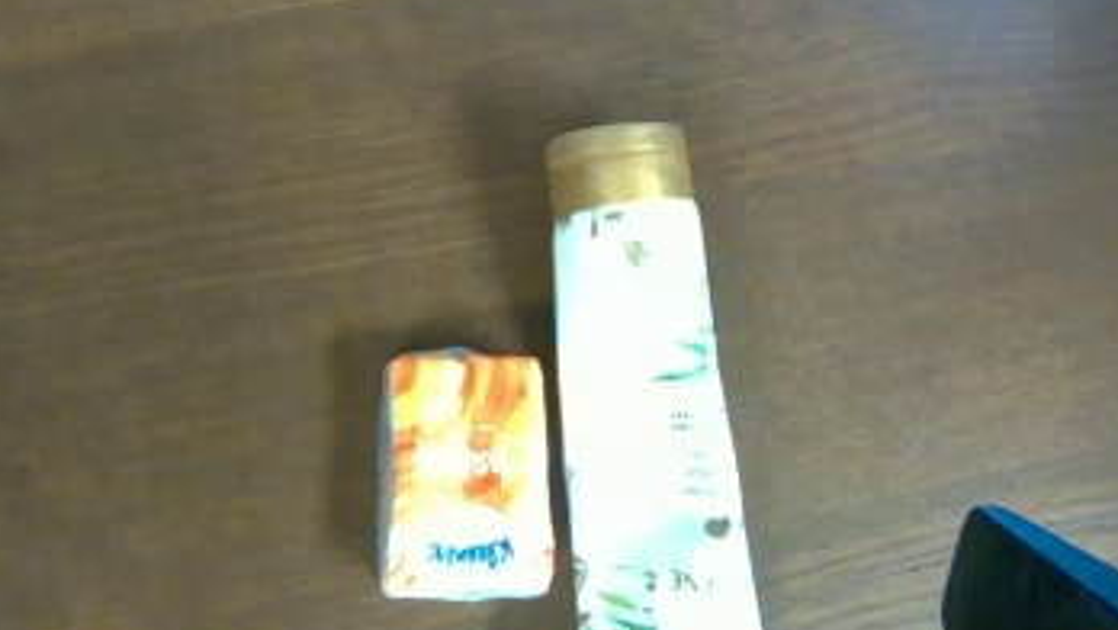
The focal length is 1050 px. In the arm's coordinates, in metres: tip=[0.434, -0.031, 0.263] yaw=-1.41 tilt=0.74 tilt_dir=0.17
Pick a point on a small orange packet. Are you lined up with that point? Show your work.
Small orange packet: pixel (470, 544)
Where the gripper would land if lowered straight down: (437, 532)
Offset right in the image ≈ 0.011 m
Offset up in the image ≈ -0.004 m
Image right, in the arm's axes = (cos(yaw), sin(yaw)) = (cos(-1.41), sin(-1.41)) = (0.160, -0.987)
Image up, in the arm's axes = (-sin(yaw), cos(yaw)) = (0.987, 0.160)
Move = offset right × image right + offset up × image up = 0.011 × (0.160, -0.987) + (-0.004) × (0.987, 0.160) = (-0.002, -0.011) m
Target = tip + move = (0.434, -0.031) + (-0.002, -0.011) = (0.432, -0.042) m
Length of the move = √((-0.002)² + (-0.011)²) = 0.011 m
Lined up (within 0.02 m)? 0.011 < 0.02, so yes
